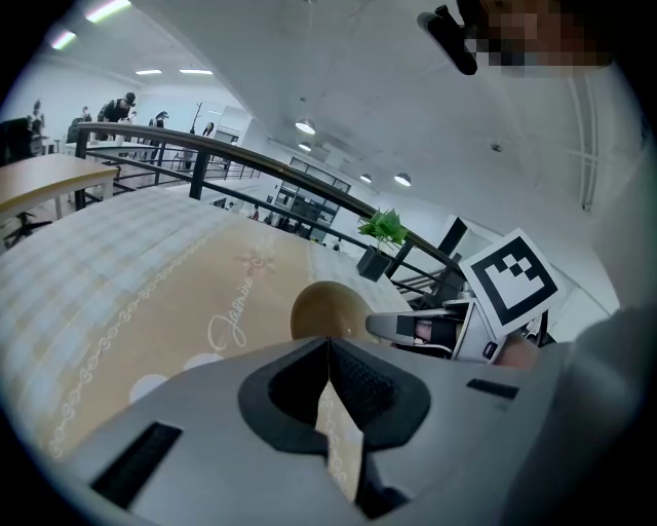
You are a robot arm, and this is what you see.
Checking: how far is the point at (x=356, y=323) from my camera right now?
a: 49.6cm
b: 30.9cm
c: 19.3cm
c

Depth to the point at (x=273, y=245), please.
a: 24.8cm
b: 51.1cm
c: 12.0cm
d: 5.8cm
b

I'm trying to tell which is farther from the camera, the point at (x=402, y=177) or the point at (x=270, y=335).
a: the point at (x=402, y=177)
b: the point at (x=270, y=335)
a

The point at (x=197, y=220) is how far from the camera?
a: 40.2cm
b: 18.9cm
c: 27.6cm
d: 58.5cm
a

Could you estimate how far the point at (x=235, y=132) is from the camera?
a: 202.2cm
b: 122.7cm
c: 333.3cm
c

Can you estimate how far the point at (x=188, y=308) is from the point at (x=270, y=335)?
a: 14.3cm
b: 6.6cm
a

